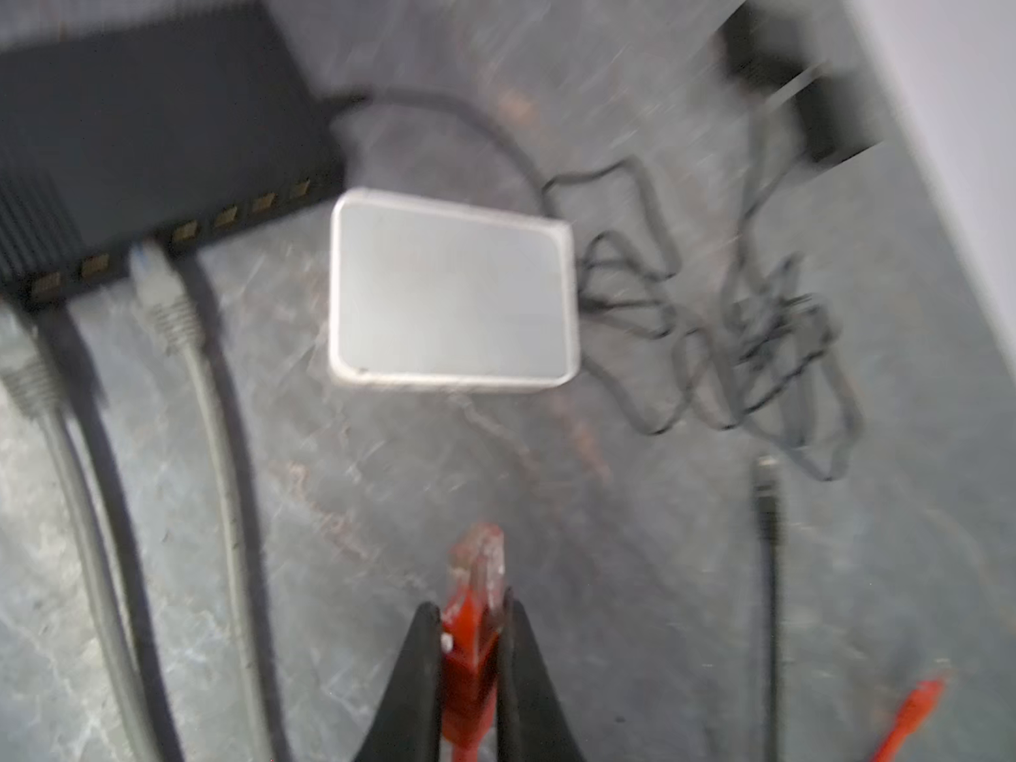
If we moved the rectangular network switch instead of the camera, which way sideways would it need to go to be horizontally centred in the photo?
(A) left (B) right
B

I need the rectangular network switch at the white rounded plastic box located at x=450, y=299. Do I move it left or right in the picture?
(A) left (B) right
B

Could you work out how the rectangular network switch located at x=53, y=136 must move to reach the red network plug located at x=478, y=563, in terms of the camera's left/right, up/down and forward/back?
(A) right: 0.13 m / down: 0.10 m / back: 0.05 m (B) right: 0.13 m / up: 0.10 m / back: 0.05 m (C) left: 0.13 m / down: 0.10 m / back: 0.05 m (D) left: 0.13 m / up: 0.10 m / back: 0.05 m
A

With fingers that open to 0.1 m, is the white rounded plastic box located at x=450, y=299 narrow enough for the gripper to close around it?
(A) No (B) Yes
B

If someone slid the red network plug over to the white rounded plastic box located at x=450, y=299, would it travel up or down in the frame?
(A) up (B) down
A

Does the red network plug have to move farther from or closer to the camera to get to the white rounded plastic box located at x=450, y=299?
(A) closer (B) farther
B

